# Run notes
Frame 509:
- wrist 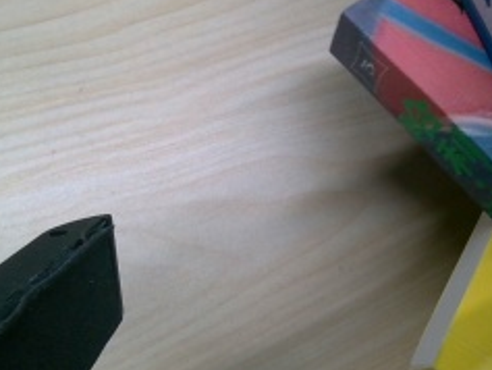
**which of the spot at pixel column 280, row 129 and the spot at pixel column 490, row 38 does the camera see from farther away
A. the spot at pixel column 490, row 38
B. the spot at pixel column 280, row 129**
B

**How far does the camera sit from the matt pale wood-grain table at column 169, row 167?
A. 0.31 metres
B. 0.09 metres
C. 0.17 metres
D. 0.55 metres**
C

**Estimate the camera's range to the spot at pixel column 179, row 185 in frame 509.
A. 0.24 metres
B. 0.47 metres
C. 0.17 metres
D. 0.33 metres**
C

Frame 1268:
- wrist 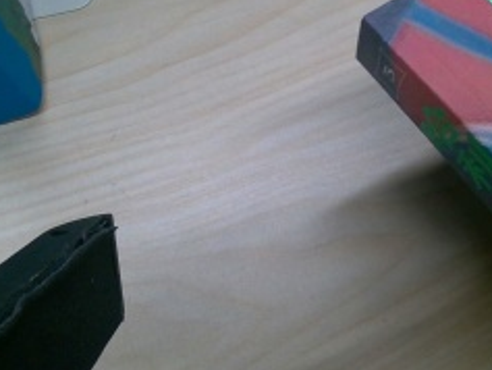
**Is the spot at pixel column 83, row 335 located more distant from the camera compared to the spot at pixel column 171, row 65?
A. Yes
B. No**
B

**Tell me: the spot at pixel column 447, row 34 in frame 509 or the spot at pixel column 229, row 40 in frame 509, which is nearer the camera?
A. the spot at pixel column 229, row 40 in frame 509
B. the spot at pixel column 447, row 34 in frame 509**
B

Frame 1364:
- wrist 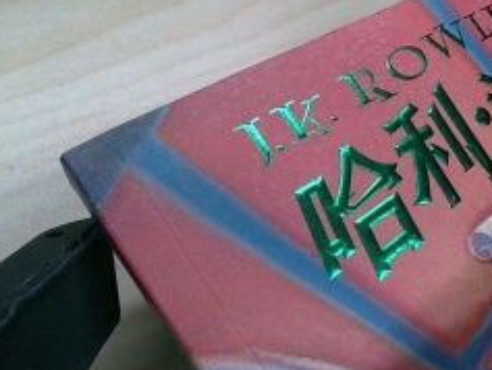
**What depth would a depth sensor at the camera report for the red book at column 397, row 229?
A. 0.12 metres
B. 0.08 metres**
B

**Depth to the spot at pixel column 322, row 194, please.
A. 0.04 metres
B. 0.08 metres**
B

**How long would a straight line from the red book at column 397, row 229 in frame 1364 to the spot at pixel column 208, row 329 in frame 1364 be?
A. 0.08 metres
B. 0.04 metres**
B

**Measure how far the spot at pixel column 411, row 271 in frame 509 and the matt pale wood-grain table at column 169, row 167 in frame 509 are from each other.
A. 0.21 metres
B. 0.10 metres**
B

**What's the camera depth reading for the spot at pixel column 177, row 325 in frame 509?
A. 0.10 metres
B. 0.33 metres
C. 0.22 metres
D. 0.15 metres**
D

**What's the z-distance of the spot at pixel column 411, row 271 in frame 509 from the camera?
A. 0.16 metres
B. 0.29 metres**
A

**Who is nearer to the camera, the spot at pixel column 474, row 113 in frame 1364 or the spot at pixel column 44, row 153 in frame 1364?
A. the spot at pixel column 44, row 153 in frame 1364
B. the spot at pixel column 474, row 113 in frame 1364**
B

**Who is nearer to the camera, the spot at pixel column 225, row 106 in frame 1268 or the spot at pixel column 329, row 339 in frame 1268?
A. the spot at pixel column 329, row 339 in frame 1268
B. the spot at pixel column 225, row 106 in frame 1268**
A

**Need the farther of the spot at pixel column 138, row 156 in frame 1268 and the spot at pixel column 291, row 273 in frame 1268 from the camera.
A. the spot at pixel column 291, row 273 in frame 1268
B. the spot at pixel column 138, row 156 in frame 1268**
B

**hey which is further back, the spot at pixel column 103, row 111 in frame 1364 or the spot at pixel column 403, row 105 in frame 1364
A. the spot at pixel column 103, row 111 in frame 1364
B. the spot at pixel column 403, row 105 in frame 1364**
A

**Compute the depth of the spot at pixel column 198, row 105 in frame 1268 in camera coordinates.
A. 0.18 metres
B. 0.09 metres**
A

